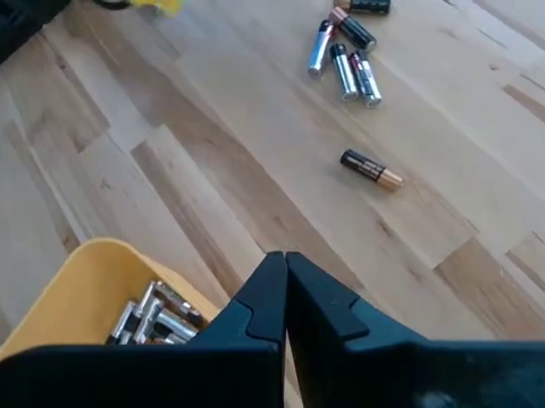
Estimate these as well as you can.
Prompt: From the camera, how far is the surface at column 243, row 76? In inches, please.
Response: 13.5

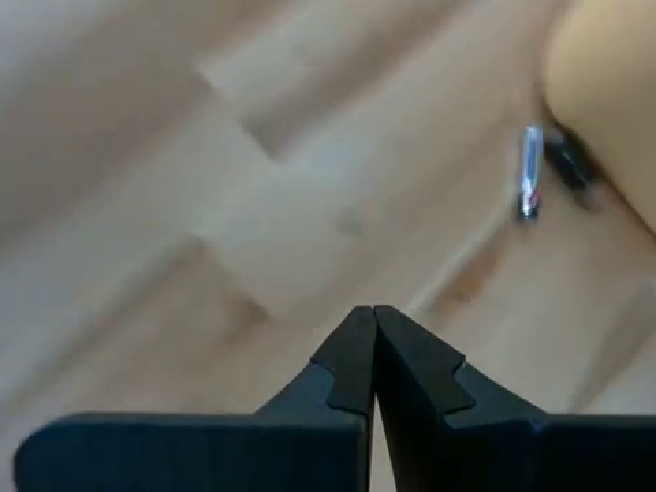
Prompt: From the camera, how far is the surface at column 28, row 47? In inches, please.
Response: 5.6

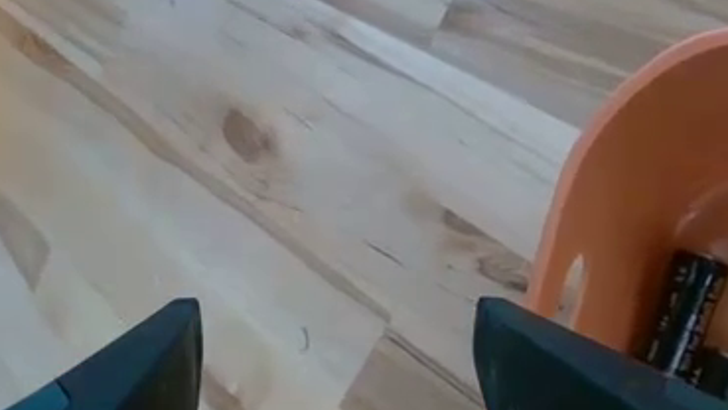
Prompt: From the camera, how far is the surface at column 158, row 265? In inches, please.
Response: 11.8

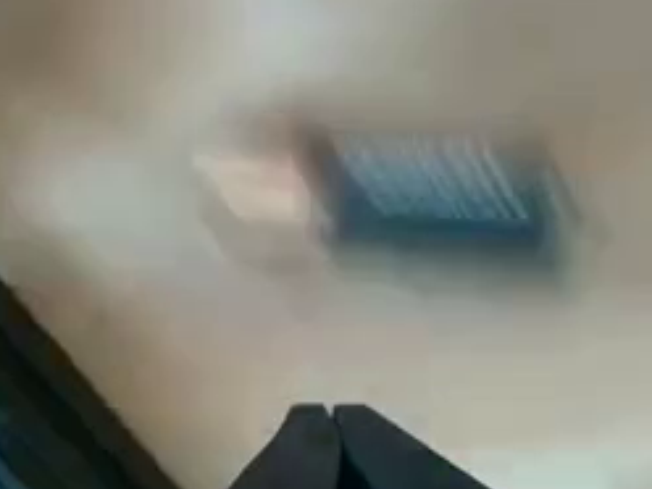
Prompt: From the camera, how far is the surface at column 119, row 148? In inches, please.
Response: 5.5

